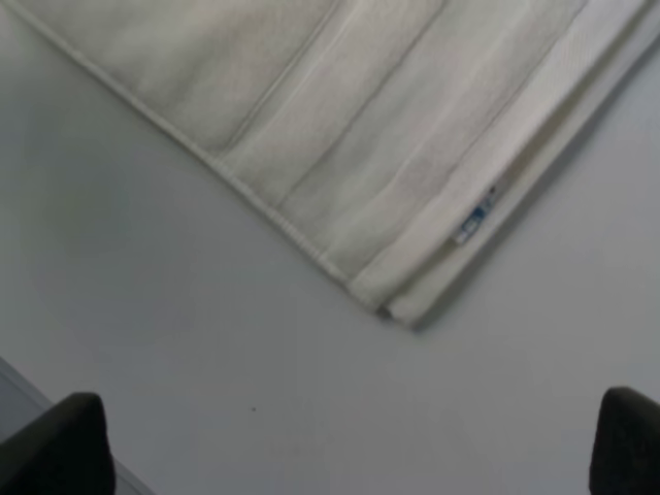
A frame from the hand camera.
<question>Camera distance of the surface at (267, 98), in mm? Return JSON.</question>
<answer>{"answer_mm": 287}</answer>
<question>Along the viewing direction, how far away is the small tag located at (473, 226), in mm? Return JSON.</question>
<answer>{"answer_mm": 268}</answer>
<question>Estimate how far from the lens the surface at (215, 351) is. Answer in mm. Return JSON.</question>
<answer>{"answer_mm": 297}</answer>
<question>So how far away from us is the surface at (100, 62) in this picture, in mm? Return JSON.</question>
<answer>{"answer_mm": 305}</answer>
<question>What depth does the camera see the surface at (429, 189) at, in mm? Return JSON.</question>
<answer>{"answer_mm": 272}</answer>
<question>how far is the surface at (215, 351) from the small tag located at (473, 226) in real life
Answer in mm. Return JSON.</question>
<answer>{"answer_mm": 133}</answer>
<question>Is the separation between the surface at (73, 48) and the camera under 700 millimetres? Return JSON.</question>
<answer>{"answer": true}</answer>
